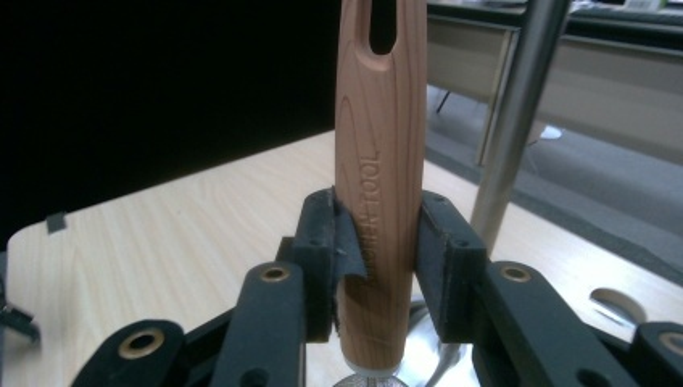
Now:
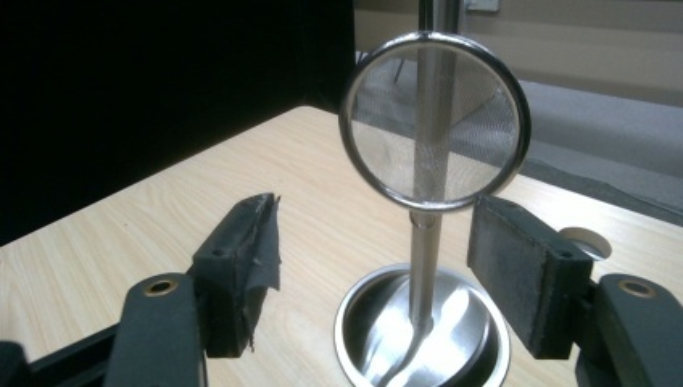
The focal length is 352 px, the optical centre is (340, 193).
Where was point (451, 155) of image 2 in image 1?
[509, 205]
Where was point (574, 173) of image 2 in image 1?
[610, 231]
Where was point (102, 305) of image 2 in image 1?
[152, 283]
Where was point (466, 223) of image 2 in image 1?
hidden
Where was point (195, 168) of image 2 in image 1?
[247, 170]
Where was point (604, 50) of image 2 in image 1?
[660, 113]
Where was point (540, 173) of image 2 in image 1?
[574, 226]
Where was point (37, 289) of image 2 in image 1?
[98, 258]
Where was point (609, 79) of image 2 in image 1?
[661, 143]
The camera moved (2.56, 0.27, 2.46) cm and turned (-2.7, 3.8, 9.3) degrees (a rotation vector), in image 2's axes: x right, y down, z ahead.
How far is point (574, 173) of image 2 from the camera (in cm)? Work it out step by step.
Match in image 1: (610, 231)
Lens distortion: small
Without the rotation = (610, 231) rotated by (2.7, -3.8, -9.3) degrees = (576, 173)
Disparity in x = 576 - 574 = 2 px, too small to triangulate
Depth: about 140.4 cm
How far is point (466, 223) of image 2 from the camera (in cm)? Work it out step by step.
Match in image 1: hidden, so can't triangulate
Depth: about 39.8 cm
